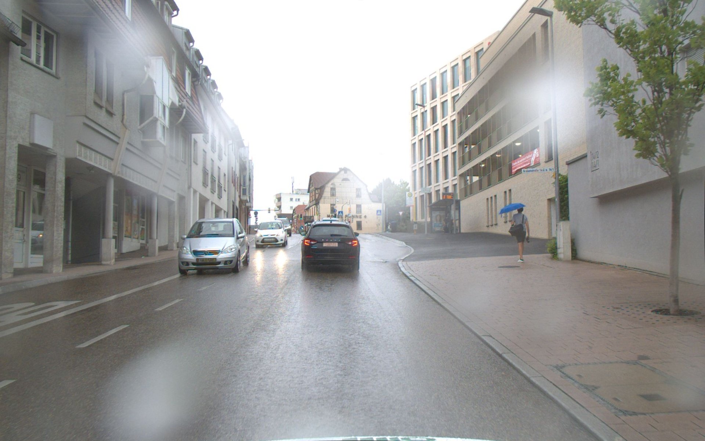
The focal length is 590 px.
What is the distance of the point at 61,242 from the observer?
1785cm

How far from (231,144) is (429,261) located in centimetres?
3208

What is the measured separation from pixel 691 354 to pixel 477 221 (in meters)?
44.7

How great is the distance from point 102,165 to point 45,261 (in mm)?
3722

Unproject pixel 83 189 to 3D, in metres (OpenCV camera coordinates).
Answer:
(-11.41, -1.11, 24.62)

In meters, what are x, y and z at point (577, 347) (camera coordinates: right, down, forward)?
(2.54, 1.45, 6.87)

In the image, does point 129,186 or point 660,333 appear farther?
point 129,186

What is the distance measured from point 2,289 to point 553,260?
15161 mm

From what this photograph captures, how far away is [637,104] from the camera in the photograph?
9.77m

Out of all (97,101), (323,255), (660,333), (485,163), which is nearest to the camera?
(660,333)

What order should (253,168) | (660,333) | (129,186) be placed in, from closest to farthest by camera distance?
(660,333) < (129,186) < (253,168)

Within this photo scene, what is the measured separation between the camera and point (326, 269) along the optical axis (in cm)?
1818

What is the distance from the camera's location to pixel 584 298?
34.0ft

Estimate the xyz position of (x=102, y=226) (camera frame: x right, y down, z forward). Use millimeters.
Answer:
(-11014, 405, 25490)

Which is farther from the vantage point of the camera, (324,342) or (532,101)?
(532,101)

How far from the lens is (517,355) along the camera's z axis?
263 inches

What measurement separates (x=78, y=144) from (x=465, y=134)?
40703mm

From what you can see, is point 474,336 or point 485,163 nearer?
point 474,336

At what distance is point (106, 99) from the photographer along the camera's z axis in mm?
20247

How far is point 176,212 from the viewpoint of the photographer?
30.1 m

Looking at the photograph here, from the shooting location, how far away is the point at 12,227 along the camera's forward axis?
15.7 m

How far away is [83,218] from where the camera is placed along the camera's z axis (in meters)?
25.4

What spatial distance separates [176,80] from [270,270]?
1381 centimetres
